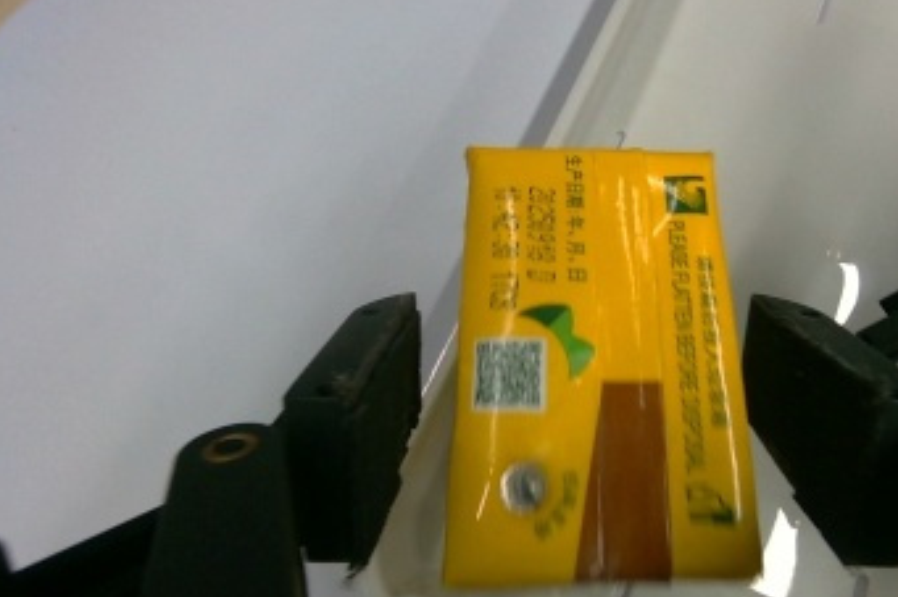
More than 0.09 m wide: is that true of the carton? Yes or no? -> no
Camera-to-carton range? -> 0.092 m
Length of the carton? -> 0.072 m
